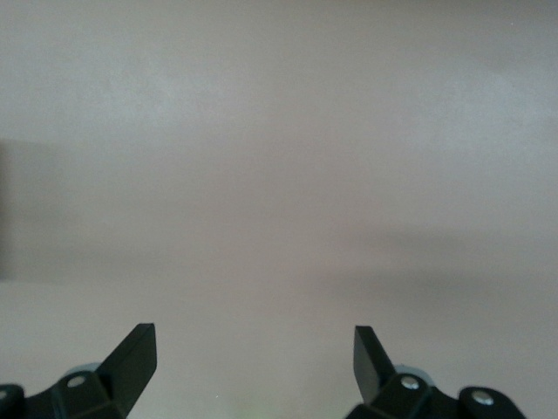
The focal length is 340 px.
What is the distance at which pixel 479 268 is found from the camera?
1.929 feet

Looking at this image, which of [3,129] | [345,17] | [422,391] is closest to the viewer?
[422,391]

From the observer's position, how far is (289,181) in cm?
56.7

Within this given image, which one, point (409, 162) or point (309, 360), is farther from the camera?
point (309, 360)

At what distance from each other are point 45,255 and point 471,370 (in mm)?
806

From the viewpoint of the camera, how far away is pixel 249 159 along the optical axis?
56.2 cm

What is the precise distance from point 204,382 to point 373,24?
691mm

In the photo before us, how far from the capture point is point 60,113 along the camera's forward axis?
0.55m

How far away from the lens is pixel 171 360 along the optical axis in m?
0.63

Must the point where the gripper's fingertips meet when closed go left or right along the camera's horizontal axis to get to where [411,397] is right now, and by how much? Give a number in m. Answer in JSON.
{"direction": "right", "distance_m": 0.049}

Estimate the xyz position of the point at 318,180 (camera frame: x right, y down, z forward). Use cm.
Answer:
(6.3, -5.1, 56.6)

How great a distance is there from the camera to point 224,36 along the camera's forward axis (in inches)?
20.81

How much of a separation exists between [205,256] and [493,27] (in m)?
0.59

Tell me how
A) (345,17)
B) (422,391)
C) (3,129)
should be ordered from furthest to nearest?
(3,129)
(345,17)
(422,391)

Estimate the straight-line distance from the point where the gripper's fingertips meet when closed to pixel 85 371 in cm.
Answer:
7.4

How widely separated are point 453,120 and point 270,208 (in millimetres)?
332

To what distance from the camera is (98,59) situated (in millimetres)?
538

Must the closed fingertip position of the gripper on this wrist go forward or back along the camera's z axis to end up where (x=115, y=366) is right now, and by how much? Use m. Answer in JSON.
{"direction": "back", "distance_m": 0.048}

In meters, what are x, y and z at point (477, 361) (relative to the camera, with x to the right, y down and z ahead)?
(0.363, 0.280, 0.619)

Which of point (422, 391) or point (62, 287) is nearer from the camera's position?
point (422, 391)

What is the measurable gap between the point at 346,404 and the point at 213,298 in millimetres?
327

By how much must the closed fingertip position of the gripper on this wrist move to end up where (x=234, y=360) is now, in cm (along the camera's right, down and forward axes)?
(-7.7, 22.0, 46.4)

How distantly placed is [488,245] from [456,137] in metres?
0.20

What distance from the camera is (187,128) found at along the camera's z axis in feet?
1.82

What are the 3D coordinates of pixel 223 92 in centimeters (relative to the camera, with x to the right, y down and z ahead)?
(-9.3, -19.2, 54.4)

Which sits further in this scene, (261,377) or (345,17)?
(261,377)

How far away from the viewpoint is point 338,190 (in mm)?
569
